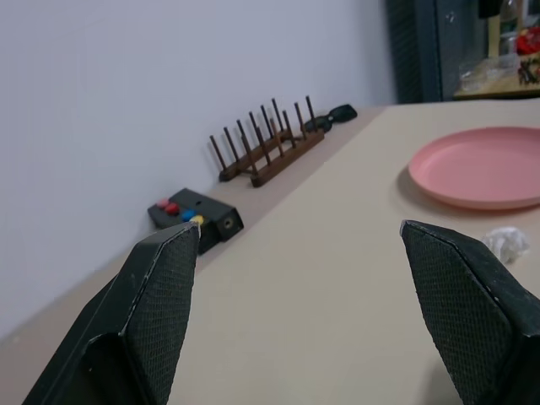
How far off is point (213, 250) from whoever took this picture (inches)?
approximately 19.6 in
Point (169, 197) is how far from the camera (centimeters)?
approximately 64.1 cm
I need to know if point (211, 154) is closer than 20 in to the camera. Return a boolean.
false
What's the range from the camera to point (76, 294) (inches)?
approximately 20.3 in
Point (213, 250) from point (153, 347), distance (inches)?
approximately 17.2 in
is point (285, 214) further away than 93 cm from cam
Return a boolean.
false
